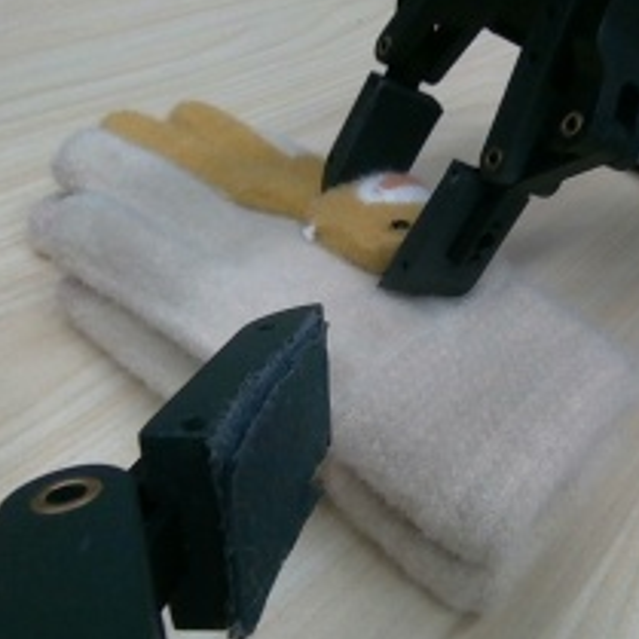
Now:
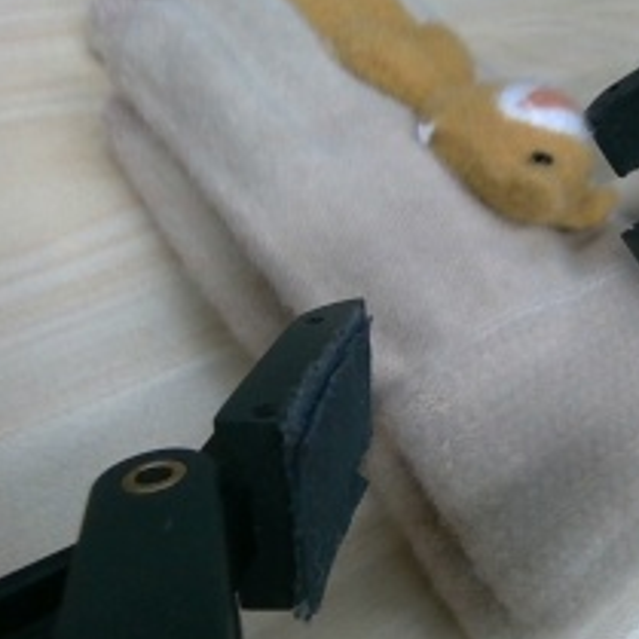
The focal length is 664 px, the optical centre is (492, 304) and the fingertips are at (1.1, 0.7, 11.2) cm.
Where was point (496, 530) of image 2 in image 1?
[430, 494]
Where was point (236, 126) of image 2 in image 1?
[161, 265]
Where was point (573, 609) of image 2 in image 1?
[507, 539]
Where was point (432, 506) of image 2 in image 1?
[380, 496]
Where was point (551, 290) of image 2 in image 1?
[436, 315]
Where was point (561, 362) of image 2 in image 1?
[453, 363]
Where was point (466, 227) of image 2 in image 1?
[356, 288]
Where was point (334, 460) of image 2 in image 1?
[277, 473]
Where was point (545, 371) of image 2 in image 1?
[442, 372]
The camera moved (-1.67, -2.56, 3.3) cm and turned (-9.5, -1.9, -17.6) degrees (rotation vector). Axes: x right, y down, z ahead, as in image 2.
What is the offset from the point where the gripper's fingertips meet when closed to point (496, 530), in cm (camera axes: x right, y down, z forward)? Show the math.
Match in image 1: (430, 494)
Lens distortion: small
Without the rotation = (430, 494) rotated by (9.5, 1.9, 17.6) degrees = (417, 357)
Shift in y = 357 - 530 = -173 px
Pixels from centre = 357 - 304 = 53 px
Depth = (focal length * move down - pixels from centre * move ahead) / shift = (664 * (-2.56) - 53 * 3.3) / (-173) = (-1699.84 - 174.9) / (-173) = -1874.74 / (-173) = 10.8 cm
Right of the camera = (x - centre x) * depth / focal length = (496 - 492) * 10.8 / 664 = 0.1 cm
Down from the camera = (y - centre y) * depth / focal length = (530 - 304) * 10.8 / 664 = 3.7 cm
From the fingertips = (right, down, depth) - fingertips = (0.1, 3.7, 10.8) - (1.1, 0.7, 11.2) = (-1.0, 3.0, -0.4) cm
If I closed now, would that point be between the fingertips? no
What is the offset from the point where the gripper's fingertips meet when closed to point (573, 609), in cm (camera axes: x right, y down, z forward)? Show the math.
Match in image 1: (507, 539)
Lens distortion: small
Without the rotation = (507, 539) rotated by (9.5, 1.9, 17.6) degrees = (475, 420)
Shift in y = 420 - 609 = -189 px
Pixels from centre = 420 - 304 = 116 px
Depth = (focal length * move down - pixels from centre * move ahead) / shift = (664 * (-2.56) - 116 * 3.3) / (-189) = (-1699.84 - 382.8) / (-189) = -2082.64 / (-189) = 11.0 cm
Right of the camera = (x - centre x) * depth / focal length = (573 - 492) * 11.0 / 664 = 1.3 cm
Down from the camera = (y - centre y) * depth / focal length = (609 - 304) * 11.0 / 664 = 5.1 cm
From the fingertips = (right, down, depth) - fingertips = (1.3, 5.1, 11.0) - (1.1, 0.7, 11.2) = (0.2, 4.4, -0.2) cm
If I closed now, would that point be between the fingertips? no
